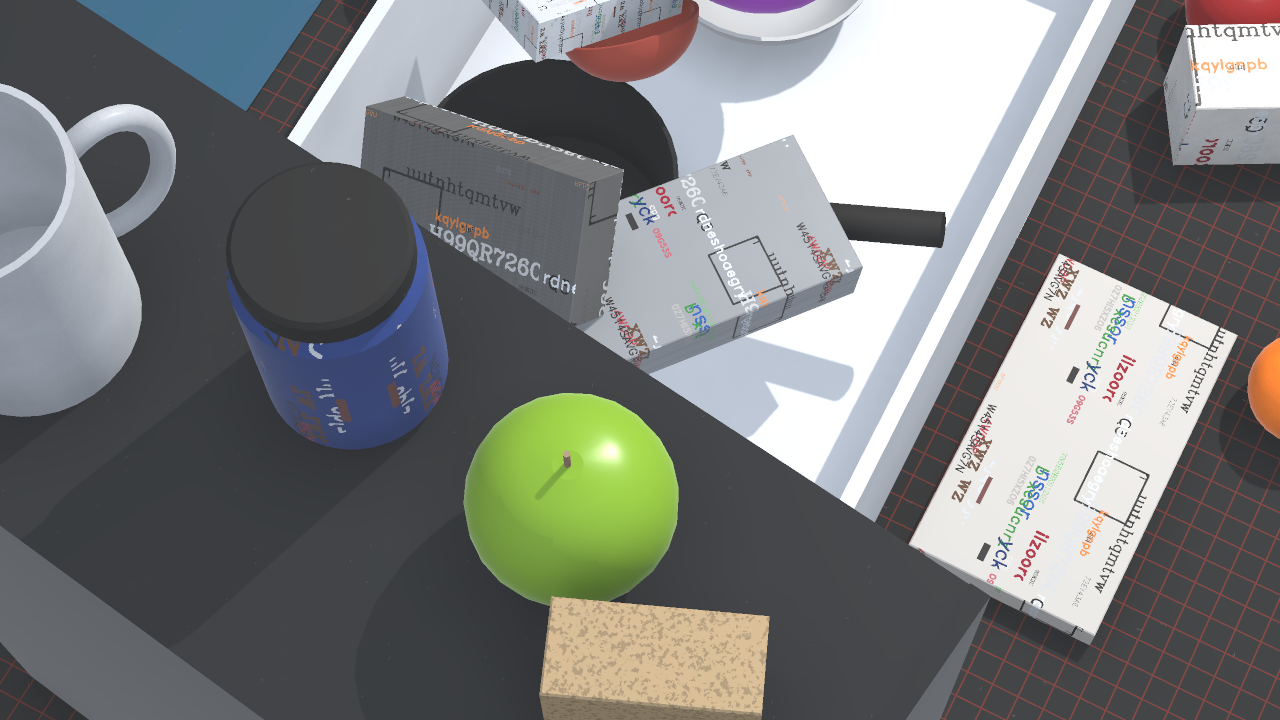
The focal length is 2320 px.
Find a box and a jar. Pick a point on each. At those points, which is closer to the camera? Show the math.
Box: pixel (1073, 447), depth: about 145.4 cm
Jar: pixel (337, 304), depth: about 79.7 cm
Compare the depths: 79.7 < 145.4
Closer to the camera: jar
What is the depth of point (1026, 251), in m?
1.53
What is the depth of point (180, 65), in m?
2.51
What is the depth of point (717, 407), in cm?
148.7
